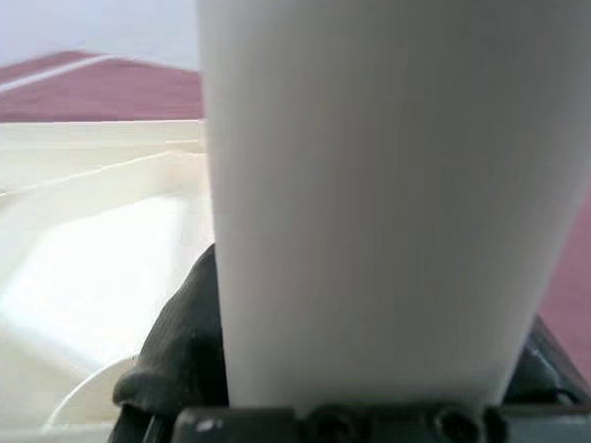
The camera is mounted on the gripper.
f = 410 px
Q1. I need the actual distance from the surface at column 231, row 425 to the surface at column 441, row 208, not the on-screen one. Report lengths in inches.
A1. Approximately 1.6 in.

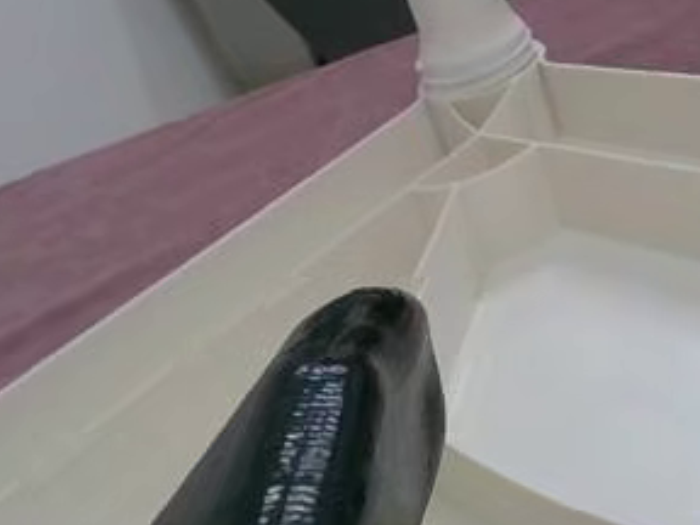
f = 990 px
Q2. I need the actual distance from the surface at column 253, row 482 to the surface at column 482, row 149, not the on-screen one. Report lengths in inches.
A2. Approximately 9.9 in.

